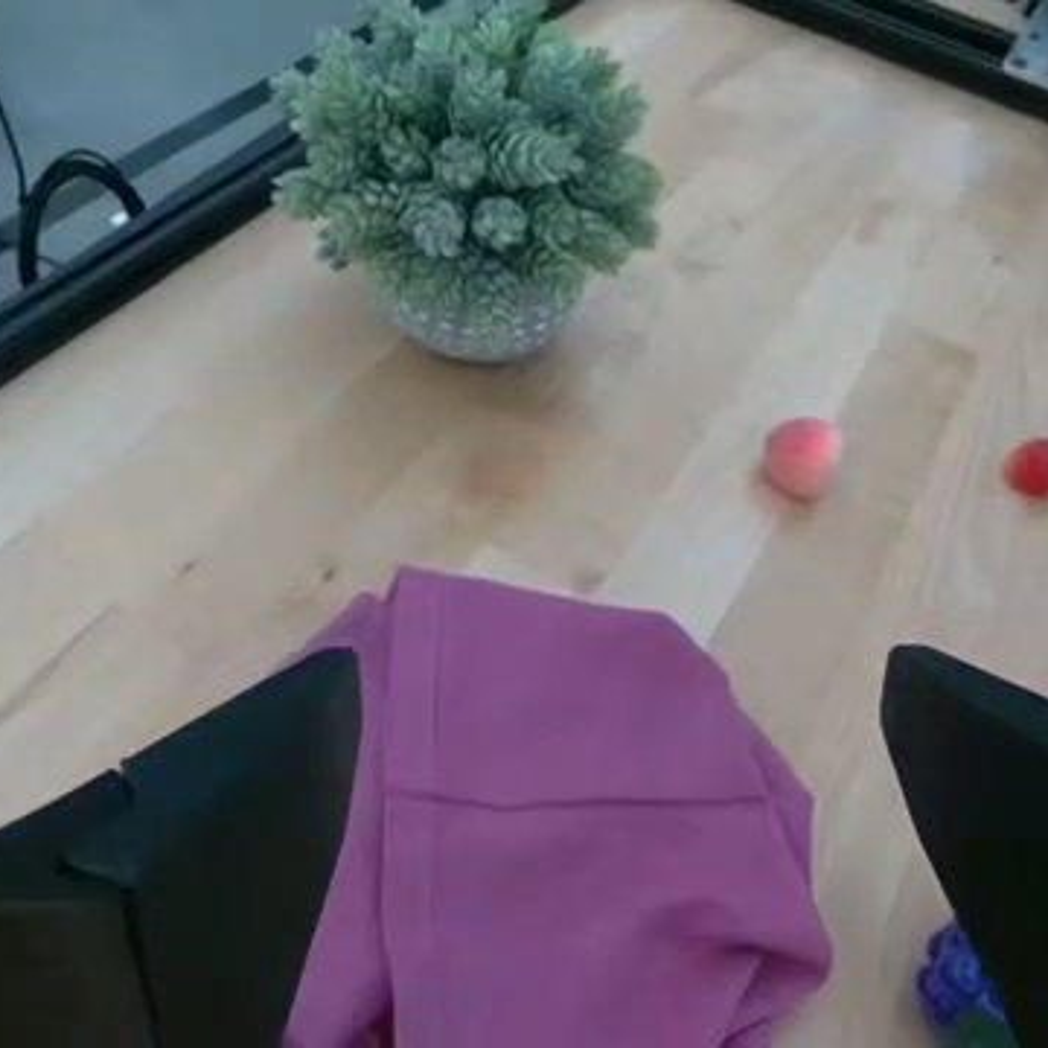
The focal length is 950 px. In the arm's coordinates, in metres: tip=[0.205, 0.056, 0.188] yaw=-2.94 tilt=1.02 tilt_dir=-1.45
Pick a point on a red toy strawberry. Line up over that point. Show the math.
Red toy strawberry: at (1040, 464)
Going straight down, the gripper lands at: (497, 1013)
Offset right in the image ≈ 0.235 m
Offset up in the image ≈ 0.232 m
Image right, in the arm's axes = (cos(yaw), sin(yaw)) = (cos(-2.94), sin(-2.94)) = (-0.980, -0.200)
Image up, in the arm's axes = (-sin(yaw), cos(yaw)) = (0.200, -0.980)
Move = offset right * image right + offset up * image up = 0.235 * (-0.980, -0.200) + 0.232 * (0.200, -0.980) = (-0.184, -0.274) m
New position = tip + move = (0.205, 0.056) + (-0.184, -0.274) = (0.021, -0.218) m
Distance to move = sqrt((-0.184)^2 + (-0.274)^2) = 0.330 m
Lined up before moving (within 0.02 m)? 0.330 >= 0.02, so no
